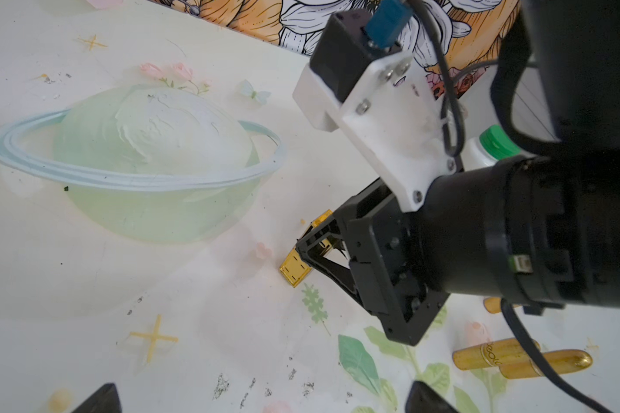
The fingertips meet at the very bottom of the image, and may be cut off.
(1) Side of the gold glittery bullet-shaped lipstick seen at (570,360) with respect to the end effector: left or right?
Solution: Right.
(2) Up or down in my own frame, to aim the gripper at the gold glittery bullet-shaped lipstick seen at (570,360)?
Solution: Down.
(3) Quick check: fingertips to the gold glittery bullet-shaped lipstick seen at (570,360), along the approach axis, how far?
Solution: ~4.8 in.
